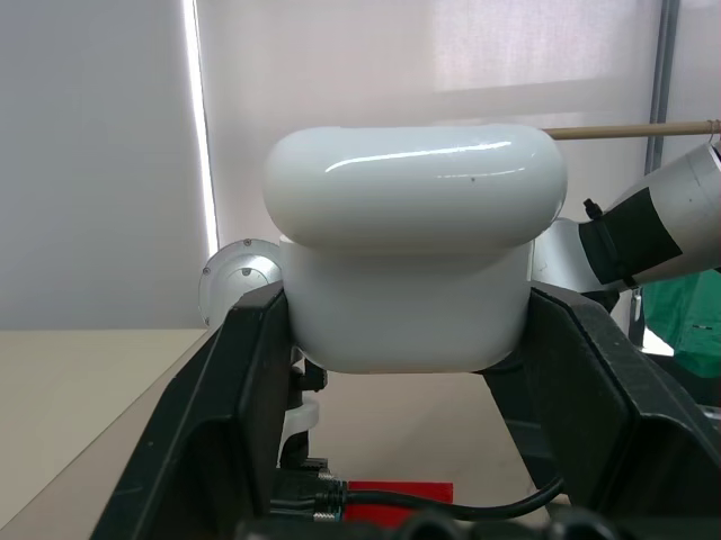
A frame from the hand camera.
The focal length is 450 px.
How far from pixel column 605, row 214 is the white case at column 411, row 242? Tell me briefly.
25.8 centimeters or so.

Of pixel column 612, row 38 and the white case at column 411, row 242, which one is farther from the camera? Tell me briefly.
It's pixel column 612, row 38.

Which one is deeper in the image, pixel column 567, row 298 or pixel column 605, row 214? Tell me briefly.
Pixel column 605, row 214 lies farther out.

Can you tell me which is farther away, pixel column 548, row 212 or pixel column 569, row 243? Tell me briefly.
It's pixel column 569, row 243.

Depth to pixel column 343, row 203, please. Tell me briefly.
Looks like 7.0 centimeters.

